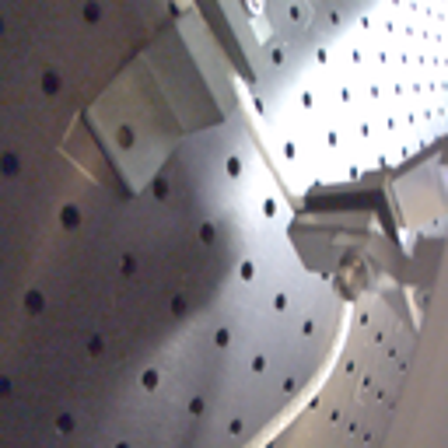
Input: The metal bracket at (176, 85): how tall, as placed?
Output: Its top is 2.9 cm up.
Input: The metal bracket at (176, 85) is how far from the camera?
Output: Roughly 12.4 cm from the viewpoint.
